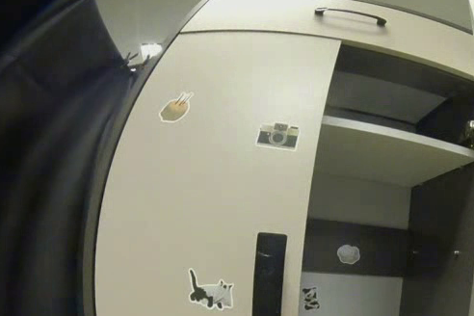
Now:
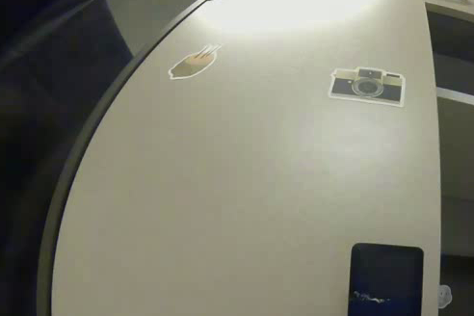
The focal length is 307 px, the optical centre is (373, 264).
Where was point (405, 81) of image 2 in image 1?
[300, 131]
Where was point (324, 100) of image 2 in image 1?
[252, 148]
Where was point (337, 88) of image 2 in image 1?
[260, 138]
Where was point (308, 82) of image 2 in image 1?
[244, 133]
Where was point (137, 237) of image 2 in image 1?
[154, 229]
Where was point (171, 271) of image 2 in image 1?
[175, 247]
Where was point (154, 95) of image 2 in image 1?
[151, 136]
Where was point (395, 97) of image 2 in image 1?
[292, 144]
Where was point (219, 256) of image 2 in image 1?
[200, 239]
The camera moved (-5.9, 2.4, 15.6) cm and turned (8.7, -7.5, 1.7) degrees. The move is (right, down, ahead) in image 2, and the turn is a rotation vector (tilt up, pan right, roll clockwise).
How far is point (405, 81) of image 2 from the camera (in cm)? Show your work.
Same point in image 1: (300, 131)
Lens distortion: too large to triangulate
Depth by eye: about 18.1 cm
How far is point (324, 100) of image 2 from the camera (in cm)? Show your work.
Same point in image 1: (252, 148)
Lens distortion: too large to triangulate
Depth by eye: about 16.9 cm
